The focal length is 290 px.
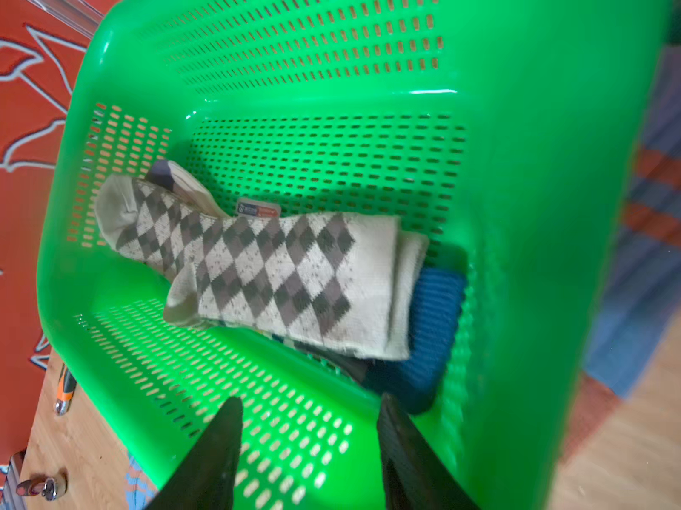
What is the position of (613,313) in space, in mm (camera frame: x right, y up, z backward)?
(121, -24, -143)

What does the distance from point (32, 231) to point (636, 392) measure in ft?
2.339

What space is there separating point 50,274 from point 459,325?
34.6 centimetres

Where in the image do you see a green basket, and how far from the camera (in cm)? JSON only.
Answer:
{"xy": [309, 54], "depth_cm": 19.3}

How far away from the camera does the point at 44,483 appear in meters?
0.380

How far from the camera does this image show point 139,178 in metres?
0.271

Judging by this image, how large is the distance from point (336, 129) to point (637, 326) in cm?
19.5

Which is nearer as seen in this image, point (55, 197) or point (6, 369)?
point (55, 197)

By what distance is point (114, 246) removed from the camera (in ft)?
0.889

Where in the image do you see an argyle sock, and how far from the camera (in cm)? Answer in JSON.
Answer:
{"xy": [264, 268], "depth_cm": 19.8}

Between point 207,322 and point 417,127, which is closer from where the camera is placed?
point 417,127

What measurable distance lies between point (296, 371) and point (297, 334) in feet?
0.140

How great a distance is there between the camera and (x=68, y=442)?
0.376 metres

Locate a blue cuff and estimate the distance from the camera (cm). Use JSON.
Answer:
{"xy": [437, 317], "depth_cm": 15.7}

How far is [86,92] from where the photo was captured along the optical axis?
0.246 meters

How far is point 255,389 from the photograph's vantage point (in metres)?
0.184

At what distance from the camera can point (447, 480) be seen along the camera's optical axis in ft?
0.217

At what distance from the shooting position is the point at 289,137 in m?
0.240

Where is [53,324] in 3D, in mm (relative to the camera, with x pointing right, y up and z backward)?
(-245, -56, -219)

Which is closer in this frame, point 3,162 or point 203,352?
point 203,352
